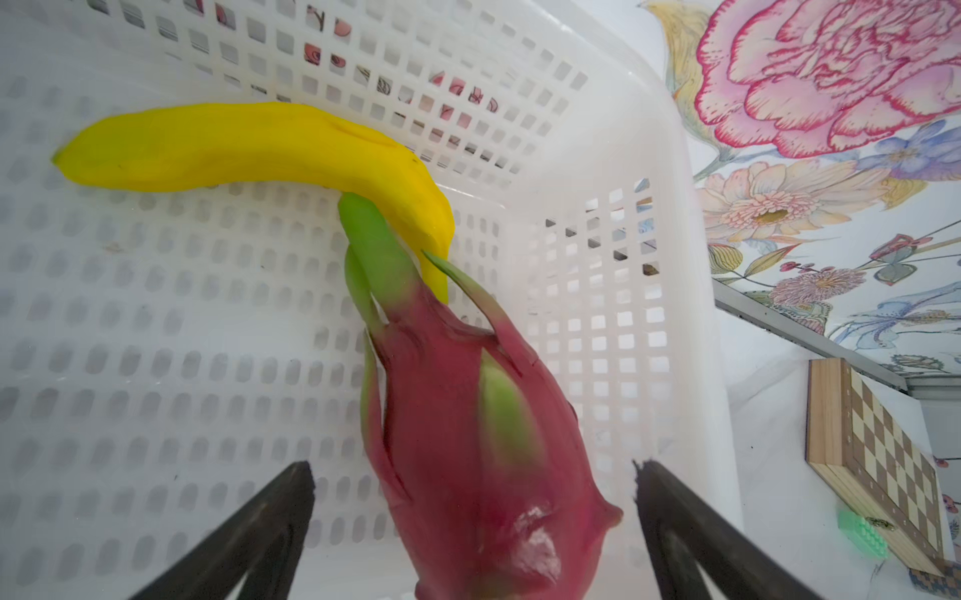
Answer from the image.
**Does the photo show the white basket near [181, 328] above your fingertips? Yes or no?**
yes

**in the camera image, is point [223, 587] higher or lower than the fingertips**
lower

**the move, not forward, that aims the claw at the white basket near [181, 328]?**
left: 122 millimetres, up: 13 millimetres

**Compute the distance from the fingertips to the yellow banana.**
155 millimetres

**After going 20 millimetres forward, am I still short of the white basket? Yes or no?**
yes

